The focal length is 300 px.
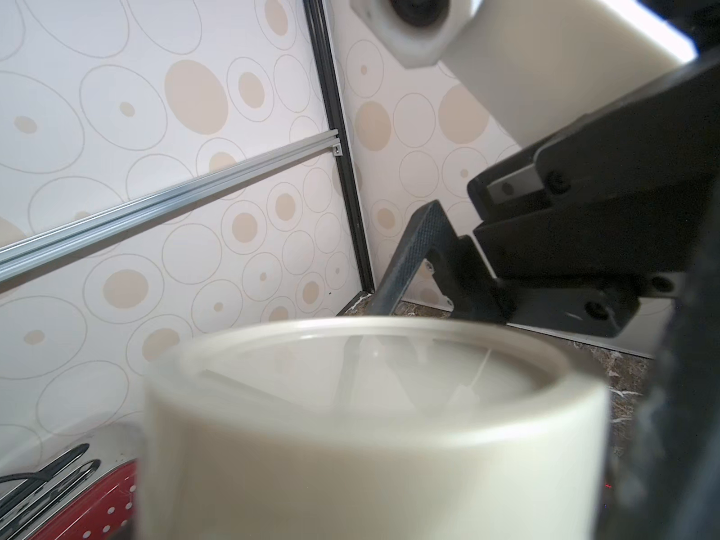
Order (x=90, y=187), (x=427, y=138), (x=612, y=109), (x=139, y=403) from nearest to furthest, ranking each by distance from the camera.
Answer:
(x=612, y=109) → (x=90, y=187) → (x=139, y=403) → (x=427, y=138)

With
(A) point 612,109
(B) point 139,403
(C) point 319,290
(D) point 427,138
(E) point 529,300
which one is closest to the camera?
(A) point 612,109

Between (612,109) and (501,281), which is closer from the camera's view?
(612,109)

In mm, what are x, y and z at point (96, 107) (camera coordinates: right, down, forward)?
(-366, -212, 433)

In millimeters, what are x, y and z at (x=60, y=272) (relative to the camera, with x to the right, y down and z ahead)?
(-409, 3, 430)

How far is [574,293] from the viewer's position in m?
0.104

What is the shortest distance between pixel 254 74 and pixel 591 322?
696 millimetres

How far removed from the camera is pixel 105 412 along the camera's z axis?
0.493 meters

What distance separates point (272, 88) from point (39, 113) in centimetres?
37.5

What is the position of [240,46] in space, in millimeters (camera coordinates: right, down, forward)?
(-225, -396, 579)

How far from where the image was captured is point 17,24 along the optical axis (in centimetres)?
37.1

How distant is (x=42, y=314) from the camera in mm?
421

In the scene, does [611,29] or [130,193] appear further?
[130,193]

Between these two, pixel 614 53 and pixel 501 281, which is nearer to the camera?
pixel 614 53

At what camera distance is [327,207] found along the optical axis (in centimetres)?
82.1

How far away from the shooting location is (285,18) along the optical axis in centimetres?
64.8

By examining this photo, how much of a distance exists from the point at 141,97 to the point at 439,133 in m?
0.538

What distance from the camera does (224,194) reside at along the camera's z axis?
59.5cm

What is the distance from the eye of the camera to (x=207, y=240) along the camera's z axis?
582mm

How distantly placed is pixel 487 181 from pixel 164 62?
1.903 ft

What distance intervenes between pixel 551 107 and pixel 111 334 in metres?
0.612

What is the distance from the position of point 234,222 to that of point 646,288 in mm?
635

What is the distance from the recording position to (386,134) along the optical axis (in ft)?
2.385
